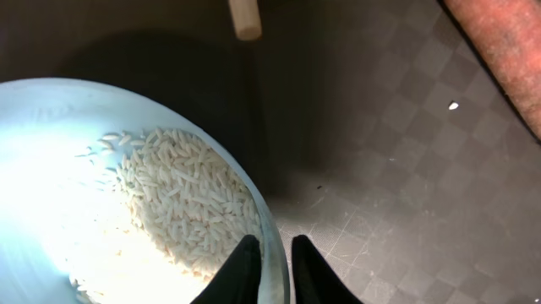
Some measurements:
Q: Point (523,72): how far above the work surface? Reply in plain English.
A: It's 0.017 m up.
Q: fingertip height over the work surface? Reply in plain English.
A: I'd estimate 0.027 m.
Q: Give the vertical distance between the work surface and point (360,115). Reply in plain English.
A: Its height is 0.000 m.
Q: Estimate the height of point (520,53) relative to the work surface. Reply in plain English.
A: It's 0.018 m up.
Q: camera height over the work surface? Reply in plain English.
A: The camera is at 0.114 m.
